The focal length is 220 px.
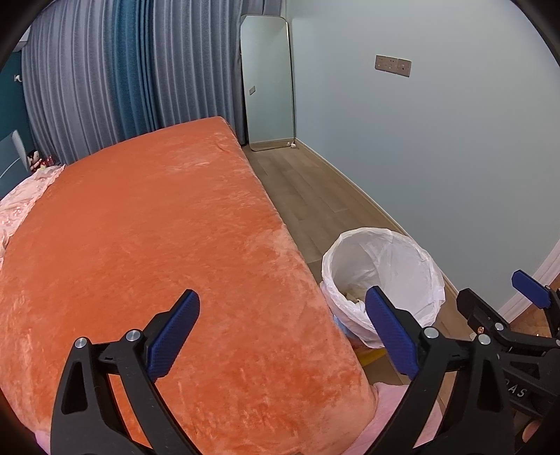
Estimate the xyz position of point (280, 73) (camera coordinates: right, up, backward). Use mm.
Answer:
(2, 1514, -1724)

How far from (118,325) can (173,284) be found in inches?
6.00

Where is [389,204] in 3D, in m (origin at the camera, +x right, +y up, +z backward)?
(0.652, 0.141, -1.174)

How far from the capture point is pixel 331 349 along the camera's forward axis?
11.42 inches

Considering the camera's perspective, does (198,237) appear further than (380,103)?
No

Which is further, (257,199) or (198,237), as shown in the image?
(257,199)

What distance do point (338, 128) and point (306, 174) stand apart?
0.45 metres

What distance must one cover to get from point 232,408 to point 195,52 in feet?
7.14

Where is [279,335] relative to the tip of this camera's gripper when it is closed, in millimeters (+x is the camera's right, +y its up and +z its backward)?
(-2, -134, -176)

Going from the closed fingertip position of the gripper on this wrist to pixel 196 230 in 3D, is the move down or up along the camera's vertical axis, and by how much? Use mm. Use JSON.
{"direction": "up", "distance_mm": 29}

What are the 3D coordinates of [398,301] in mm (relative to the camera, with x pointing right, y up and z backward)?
(298, -185, -463)

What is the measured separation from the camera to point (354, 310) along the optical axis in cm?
29.7

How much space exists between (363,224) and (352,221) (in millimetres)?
72

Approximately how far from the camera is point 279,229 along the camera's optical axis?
0.51 metres

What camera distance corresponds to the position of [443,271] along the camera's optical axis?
86.2 cm

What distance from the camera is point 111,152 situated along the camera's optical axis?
103.4cm

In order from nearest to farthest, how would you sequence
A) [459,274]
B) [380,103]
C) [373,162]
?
[459,274], [380,103], [373,162]

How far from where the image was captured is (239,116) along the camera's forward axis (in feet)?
6.06

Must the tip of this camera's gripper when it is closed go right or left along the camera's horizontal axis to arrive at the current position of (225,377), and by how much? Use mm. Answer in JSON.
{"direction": "left", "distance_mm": 81}

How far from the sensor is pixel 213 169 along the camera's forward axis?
0.72 metres

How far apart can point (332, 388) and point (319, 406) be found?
0.03 meters

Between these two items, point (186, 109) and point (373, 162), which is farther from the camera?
point (186, 109)

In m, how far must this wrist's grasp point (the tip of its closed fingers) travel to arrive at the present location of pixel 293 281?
0.27

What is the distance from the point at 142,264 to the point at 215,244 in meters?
0.18

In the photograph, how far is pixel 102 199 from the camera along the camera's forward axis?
619 mm

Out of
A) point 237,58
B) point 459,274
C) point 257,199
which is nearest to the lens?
point 257,199

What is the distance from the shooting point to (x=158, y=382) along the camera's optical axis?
23.1 centimetres
